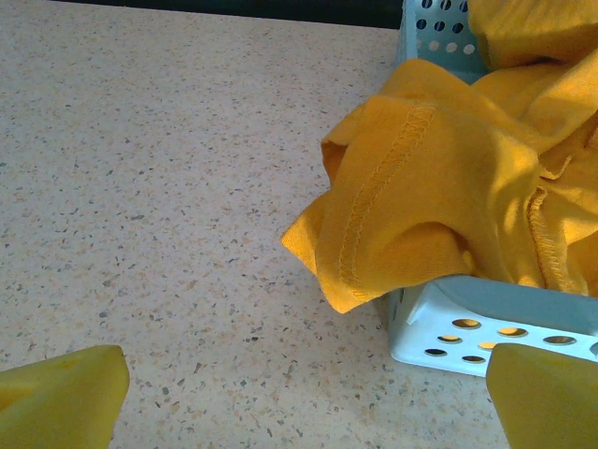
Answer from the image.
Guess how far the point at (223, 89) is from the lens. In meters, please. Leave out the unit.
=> 0.299
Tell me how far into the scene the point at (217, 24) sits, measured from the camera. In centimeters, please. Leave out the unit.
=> 37.4
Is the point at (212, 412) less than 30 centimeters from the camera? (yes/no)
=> Yes.
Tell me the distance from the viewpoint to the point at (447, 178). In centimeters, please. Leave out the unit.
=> 10.7
